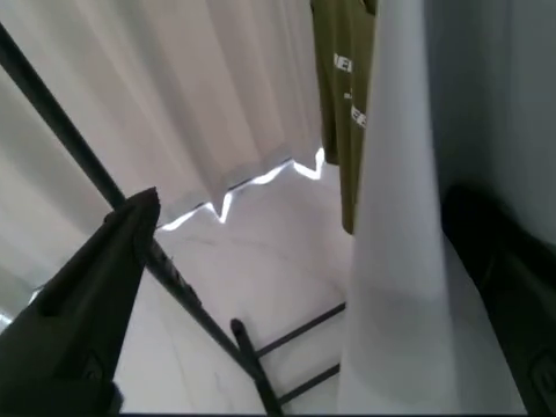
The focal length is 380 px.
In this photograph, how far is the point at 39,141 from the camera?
105.3 cm

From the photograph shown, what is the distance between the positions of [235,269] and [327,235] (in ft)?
1.099

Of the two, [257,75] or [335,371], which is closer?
[335,371]

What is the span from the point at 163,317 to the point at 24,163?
61.6 cm

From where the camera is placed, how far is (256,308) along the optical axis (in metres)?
1.184

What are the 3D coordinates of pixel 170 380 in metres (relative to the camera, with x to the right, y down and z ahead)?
(-0.312, 0.502, 1.080)

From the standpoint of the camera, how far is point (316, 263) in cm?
124.3

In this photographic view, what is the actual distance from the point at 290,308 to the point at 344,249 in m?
0.268

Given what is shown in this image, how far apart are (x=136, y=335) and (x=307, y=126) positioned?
2.999 feet

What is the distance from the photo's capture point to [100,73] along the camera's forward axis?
1.015m

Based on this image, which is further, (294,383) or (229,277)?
(229,277)

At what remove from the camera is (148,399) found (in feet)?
3.473

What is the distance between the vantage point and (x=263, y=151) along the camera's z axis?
1442 millimetres

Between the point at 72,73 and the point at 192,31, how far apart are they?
0.342m

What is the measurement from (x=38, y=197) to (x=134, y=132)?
1.126ft

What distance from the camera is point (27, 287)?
1.340 m

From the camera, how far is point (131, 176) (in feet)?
4.179

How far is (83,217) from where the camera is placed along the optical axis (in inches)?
47.75

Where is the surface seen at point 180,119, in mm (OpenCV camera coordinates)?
(-308, -278, 1174)

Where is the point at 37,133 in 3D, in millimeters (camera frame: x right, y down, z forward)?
(-682, -212, 1043)

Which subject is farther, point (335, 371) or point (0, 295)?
point (0, 295)
